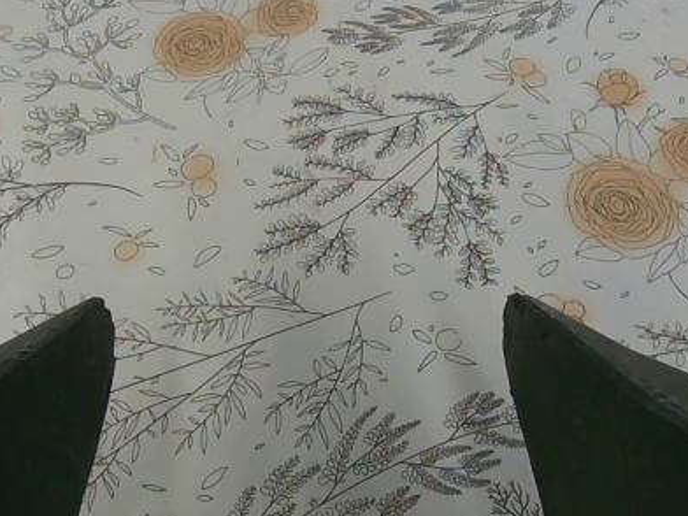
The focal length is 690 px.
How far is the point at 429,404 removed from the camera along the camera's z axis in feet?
0.72

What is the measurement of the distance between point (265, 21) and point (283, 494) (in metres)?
0.20

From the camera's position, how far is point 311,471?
209 millimetres

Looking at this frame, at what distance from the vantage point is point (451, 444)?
0.699 ft

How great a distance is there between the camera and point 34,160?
262mm

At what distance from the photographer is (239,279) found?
0.782 feet

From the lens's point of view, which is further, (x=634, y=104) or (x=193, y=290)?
(x=634, y=104)

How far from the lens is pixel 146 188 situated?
25.6cm

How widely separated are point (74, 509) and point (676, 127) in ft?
0.82

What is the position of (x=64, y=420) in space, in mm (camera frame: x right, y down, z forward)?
(-49, 28, 119)

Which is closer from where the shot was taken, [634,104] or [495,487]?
[495,487]

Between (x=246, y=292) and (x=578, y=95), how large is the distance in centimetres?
15.5

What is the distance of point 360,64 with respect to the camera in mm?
286

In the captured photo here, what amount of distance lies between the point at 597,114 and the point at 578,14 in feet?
0.18

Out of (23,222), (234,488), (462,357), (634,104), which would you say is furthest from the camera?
(634,104)

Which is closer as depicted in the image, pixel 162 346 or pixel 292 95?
pixel 162 346

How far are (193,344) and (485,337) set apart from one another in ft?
0.32

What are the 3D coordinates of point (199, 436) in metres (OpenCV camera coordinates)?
(-0.045, 0.055, 0.213)

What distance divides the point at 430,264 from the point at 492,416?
55 millimetres

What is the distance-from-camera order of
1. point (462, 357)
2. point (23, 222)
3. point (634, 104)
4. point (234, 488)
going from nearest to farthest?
point (234, 488)
point (462, 357)
point (23, 222)
point (634, 104)

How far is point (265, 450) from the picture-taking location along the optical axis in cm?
21.1

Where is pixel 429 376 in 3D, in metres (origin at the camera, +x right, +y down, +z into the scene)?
(0.027, 0.038, 0.223)

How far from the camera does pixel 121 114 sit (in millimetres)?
273
